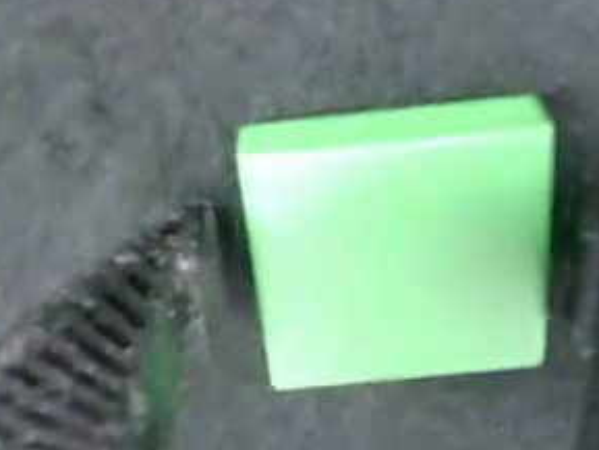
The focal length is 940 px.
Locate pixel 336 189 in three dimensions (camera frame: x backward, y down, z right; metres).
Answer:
(-0.113, -0.004, 0.004)

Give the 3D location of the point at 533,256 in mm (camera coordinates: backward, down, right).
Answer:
(-118, 4, 29)

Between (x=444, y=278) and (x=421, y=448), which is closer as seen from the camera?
(x=444, y=278)

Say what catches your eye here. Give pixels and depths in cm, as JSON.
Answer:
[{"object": "green square", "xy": [396, 239], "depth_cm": 11.6}]

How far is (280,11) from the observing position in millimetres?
107

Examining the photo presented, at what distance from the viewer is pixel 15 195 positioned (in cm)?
11.9

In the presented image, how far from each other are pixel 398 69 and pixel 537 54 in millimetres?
17

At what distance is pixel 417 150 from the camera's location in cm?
11.1

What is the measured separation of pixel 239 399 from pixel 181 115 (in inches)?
1.90

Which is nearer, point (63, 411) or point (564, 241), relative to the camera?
point (63, 411)

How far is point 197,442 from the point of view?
5.83 inches

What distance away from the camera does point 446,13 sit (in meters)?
0.109

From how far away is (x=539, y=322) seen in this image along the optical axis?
0.123 m

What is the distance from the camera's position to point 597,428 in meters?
0.089

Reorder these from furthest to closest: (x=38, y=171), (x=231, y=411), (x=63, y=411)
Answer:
(x=231, y=411)
(x=38, y=171)
(x=63, y=411)

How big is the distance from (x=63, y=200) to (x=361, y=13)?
0.045 meters

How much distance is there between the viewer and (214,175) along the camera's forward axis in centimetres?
12.1

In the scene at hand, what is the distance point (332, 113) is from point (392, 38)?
0.012 metres
